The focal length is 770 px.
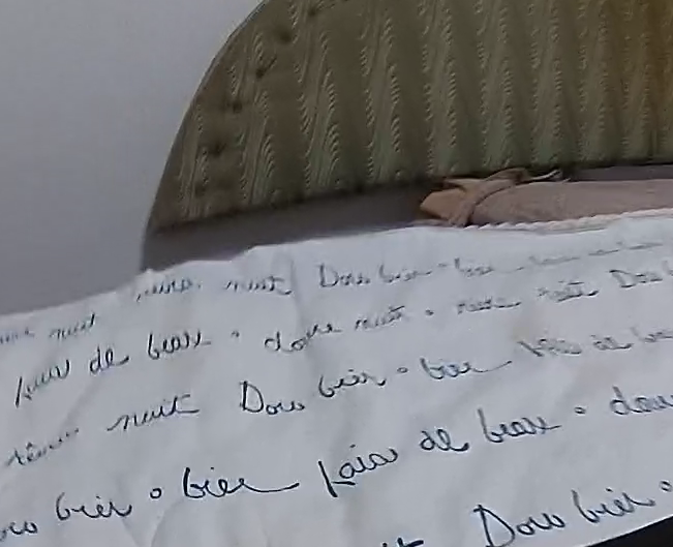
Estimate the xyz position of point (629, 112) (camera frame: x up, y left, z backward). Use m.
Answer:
(0.247, -0.417, -1.051)

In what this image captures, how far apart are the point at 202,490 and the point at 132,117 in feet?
2.14

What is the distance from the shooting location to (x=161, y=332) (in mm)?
459

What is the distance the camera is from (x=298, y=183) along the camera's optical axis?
3.048 feet

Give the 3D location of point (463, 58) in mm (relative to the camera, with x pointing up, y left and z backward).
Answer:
(276, -159, -949)

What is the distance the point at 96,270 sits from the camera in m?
0.92

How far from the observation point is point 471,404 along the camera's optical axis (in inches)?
15.15

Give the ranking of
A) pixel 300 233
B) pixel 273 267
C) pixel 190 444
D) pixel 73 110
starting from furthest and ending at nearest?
pixel 300 233
pixel 73 110
pixel 273 267
pixel 190 444

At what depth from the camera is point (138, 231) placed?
0.92m

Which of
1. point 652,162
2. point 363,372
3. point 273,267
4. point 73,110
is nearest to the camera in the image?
point 363,372

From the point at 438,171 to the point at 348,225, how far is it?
13.6 centimetres

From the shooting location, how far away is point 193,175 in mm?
890

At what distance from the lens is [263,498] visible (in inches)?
12.65

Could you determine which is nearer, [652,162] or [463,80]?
[463,80]

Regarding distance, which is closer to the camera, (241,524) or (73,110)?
(241,524)

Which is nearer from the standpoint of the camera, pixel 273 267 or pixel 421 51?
pixel 273 267

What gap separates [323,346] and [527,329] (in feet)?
0.41

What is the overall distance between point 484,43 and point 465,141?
13.1 centimetres

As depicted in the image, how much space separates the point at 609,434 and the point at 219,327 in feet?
0.76

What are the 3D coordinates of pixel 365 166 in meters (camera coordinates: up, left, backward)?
(0.132, -0.036, -0.950)

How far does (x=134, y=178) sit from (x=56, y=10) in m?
0.23

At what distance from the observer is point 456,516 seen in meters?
0.30

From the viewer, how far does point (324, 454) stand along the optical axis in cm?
34.9
